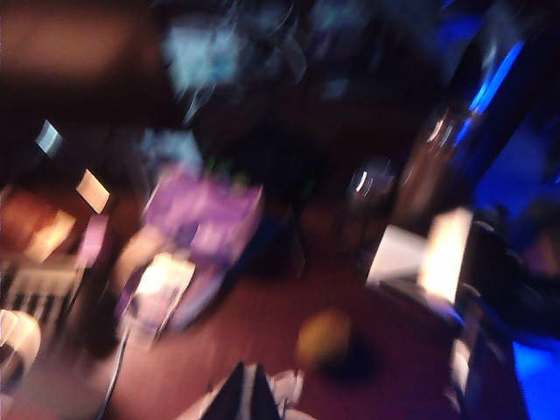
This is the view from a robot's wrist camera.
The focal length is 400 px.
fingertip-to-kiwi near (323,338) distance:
17.6 inches
